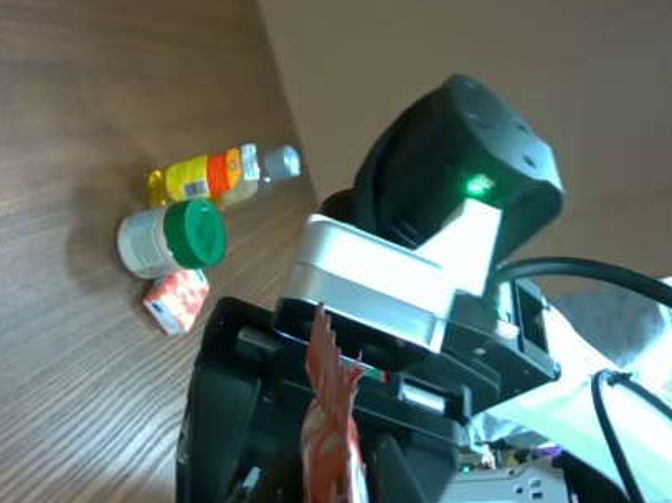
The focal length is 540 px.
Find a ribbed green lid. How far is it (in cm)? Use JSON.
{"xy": [195, 233], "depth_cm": 49.1}
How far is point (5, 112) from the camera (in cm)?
41.9
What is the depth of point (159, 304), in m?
0.52
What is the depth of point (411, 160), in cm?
20.3
